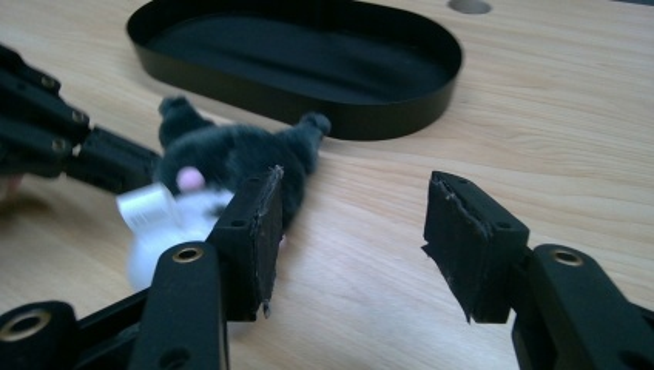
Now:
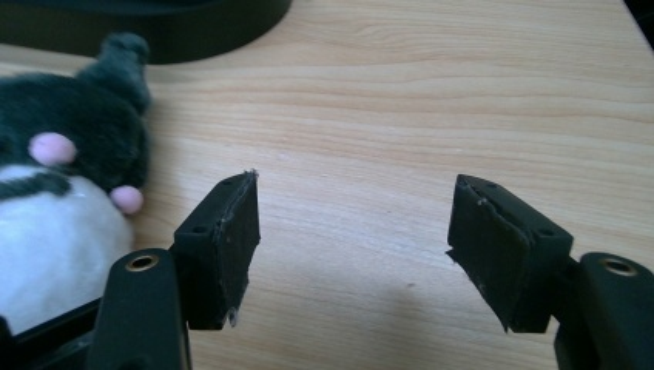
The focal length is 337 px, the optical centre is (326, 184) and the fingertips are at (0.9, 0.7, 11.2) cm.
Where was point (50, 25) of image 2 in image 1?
[271, 98]
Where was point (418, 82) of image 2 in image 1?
[574, 197]
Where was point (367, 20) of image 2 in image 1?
[521, 129]
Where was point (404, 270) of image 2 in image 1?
out of view
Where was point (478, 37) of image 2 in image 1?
[638, 163]
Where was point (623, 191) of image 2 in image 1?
out of view
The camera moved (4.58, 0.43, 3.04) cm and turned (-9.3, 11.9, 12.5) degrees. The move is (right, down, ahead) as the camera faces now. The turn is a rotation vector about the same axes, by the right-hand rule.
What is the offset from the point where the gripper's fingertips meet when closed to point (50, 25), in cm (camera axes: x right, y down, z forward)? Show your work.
Match in image 1: (271, 98)
Lens distortion: small
Corrected for the turn = (271, 98) rotated by (9.3, -11.9, -12.5) degrees = (164, 53)
Disparity in x = 164 − 50 = 114 px
Pixels from centre = 164 − 326 = -162 px
Depth = (focal length × move right − pixels from centre × move ahead) / disparity = (337 × 4.58 − (-162) × 3.04) / 114 = (1543.46 − (-492.48)) / 114 = 2035.94 / 114 = 17.9 cm
Right of the camera ≈ -14.9 cm
Down from the camera ≈ -8.5 cm
Offset = (right, down, depth) − fingertips = (-14.9, -8.5, 17.9) − (0.9, 0.7, 11.2) = (-15.8, -9.2, 6.7) cm
Would the fingertips close on that exact spot? no
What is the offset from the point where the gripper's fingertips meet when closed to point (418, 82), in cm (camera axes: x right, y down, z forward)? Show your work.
Match in image 1: (574, 197)
Lens distortion: small
Corrected for the turn = (574, 197) rotated by (9.3, -11.9, -12.5) degrees = (475, 102)
Disparity in x = 475 − 418 = 57 px
Pixels from centre = 475 − 326 = 149 px
Depth = (focal length × move right − pixels from centre × move ahead) / disparity = (337 × 4.58 − 149 × 3.04) / 57 = (1543.46 − 452.96) / 57 = 1090.5 / 57 = 19.1 cm
Right of the camera = (x − centre x) × depth / focal length = (418 − 326) × 19.1 / 337 = 5.2 cm
Down from the camera = (y − centre y) × depth / focal length = (82 − 184) × 19.1 / 337 = -5.8 cm
Offset = (right, down, depth) − fingertips = (5.2, -5.8, 19.1) − (0.9, 0.7, 11.2) = (4.3, -6.5, 7.9) cm
Would the fingertips close on that exact spot? no
